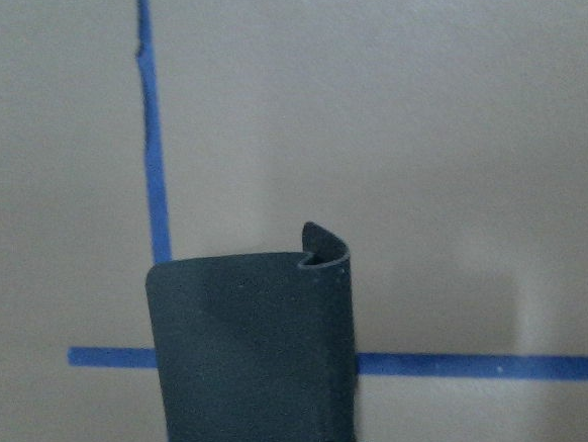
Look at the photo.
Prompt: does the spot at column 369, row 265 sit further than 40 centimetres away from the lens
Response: no

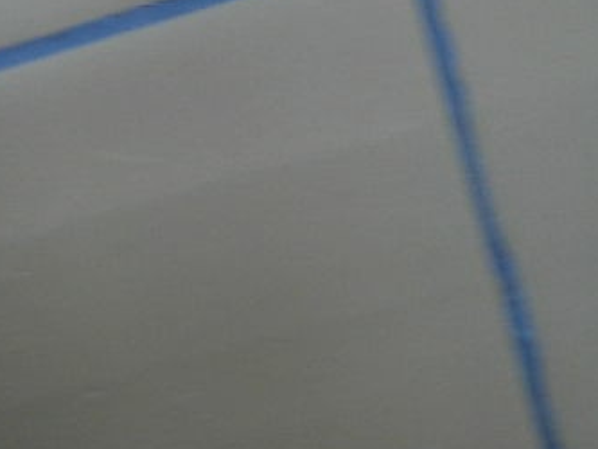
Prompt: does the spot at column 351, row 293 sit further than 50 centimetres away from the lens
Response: no

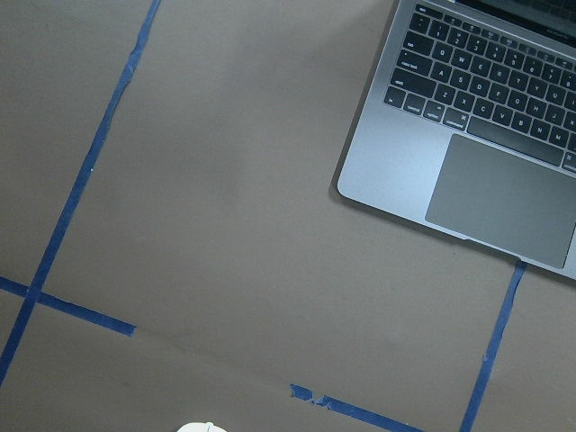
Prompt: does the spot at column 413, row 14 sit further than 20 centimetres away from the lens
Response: yes

